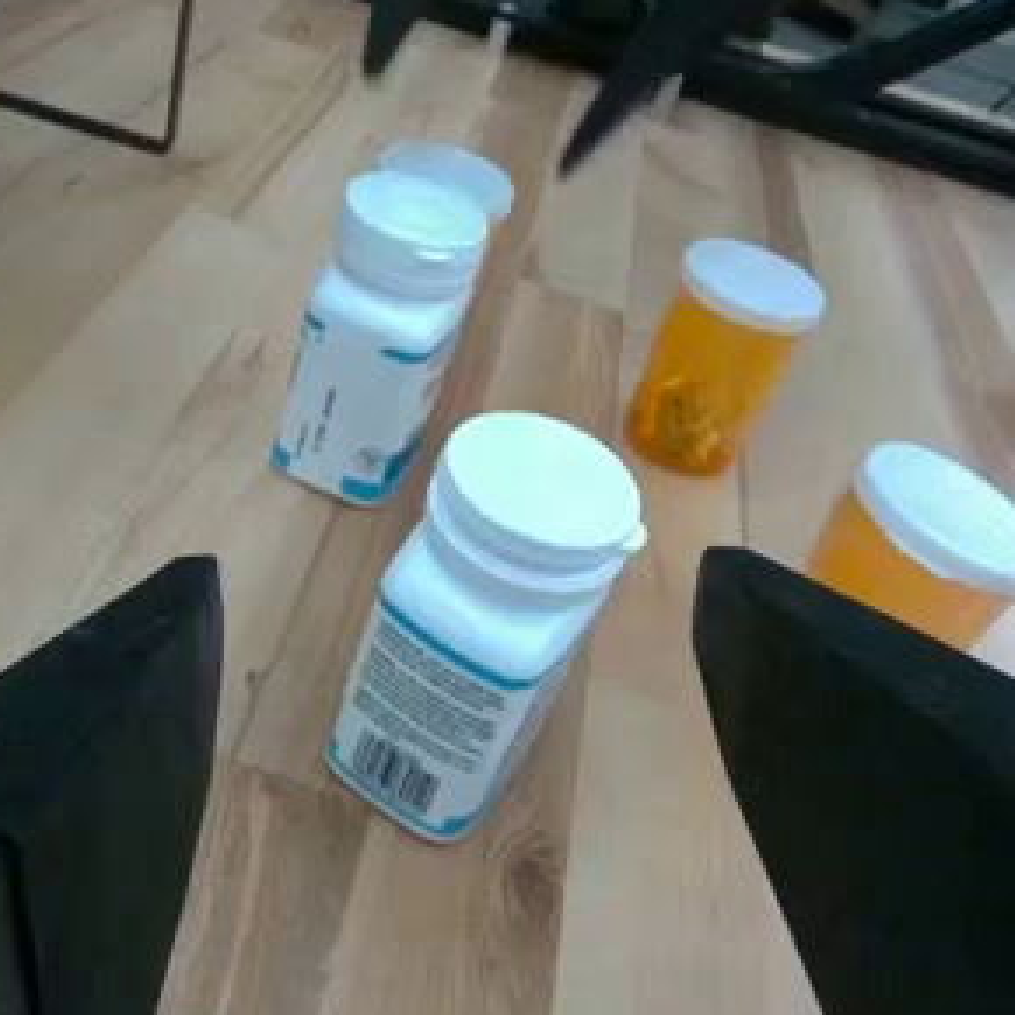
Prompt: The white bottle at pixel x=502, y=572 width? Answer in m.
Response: 0.039

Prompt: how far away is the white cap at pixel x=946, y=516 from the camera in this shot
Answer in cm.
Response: 26.1

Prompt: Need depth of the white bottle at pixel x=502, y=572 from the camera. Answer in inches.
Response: 8.1

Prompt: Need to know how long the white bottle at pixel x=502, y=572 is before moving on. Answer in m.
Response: 0.091

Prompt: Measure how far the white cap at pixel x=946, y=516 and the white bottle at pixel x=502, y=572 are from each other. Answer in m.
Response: 0.123

